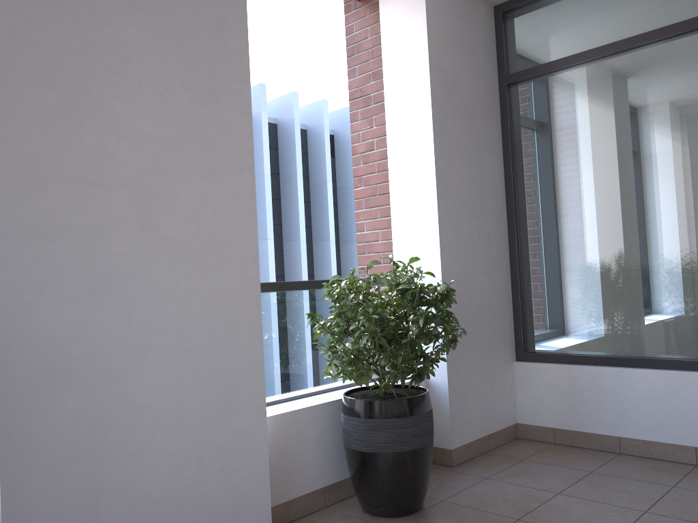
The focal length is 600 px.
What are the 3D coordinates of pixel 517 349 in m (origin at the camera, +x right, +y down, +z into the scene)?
(1.12, 0.58, 4.01)

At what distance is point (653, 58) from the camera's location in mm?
3428

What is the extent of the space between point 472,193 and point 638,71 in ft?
3.78

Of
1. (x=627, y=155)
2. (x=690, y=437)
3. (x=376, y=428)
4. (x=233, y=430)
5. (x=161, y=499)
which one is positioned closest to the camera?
(x=161, y=499)

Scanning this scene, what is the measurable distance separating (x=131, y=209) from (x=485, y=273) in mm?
2350

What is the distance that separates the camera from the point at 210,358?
7.68 ft

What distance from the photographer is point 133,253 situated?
84.3 inches

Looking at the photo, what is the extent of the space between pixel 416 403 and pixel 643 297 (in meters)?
1.63

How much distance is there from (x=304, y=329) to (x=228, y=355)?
793mm

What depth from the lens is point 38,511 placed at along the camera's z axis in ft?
6.12

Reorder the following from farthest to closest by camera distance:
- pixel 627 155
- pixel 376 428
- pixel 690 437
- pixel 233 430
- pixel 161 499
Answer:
pixel 627 155
pixel 690 437
pixel 376 428
pixel 233 430
pixel 161 499

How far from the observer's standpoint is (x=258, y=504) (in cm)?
246

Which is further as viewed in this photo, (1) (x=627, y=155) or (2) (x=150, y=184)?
(1) (x=627, y=155)

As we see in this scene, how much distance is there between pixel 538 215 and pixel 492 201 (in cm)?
31

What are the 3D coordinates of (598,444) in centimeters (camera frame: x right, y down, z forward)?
(149, 109, 361)

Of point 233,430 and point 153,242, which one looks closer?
point 153,242

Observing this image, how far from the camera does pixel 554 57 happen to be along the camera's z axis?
3.83 meters

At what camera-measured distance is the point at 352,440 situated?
2766 millimetres

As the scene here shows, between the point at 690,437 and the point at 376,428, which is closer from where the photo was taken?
the point at 376,428

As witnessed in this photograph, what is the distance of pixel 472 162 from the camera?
379cm

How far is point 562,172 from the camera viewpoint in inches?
150

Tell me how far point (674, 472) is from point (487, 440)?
101 cm

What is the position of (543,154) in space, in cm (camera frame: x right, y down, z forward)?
(125, -69, 389)
